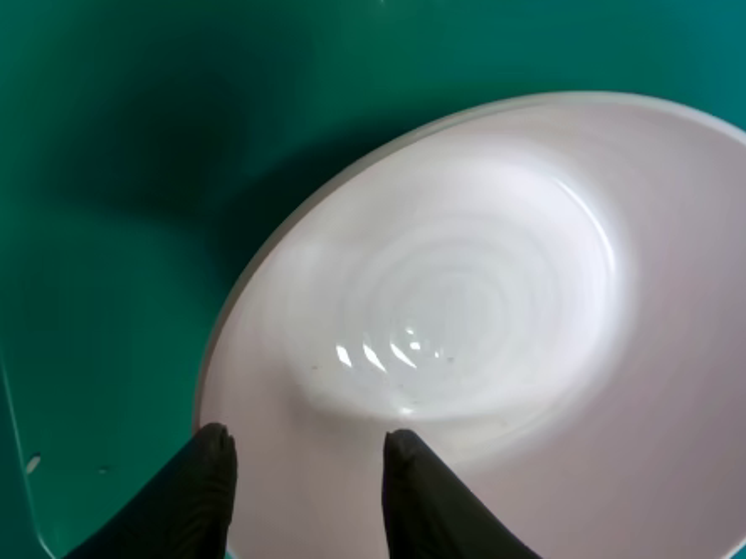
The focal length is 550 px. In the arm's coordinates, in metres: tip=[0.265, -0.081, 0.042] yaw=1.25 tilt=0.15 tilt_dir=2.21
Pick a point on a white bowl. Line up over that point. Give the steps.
White bowl: pixel (546, 292)
Where the gripper would land: (292, 333)
Gap right in the picture ≈ 0.067 m
Gap up in the picture ≈ 0.008 m
Picture right, in the arm's axes = (cos(yaw), sin(yaw)) = (cos(1.25), sin(1.25)) = (0.315, 0.949)
Picture up, in the arm's axes = (-sin(yaw), cos(yaw)) = (-0.949, 0.315)
Move = gap right × picture right + gap up × picture up = 0.067 × (0.315, 0.949) + 0.008 × (-0.949, 0.315) = (0.014, 0.066) m
New position = tip + move = (0.265, -0.081) + (0.014, 0.066) = (0.279, -0.015) m
Length of the move = √(0.014² + 0.066²) = 0.067 m
Lined up before the move (within 0.02 m)? 0.067 ≥ 0.02, so no
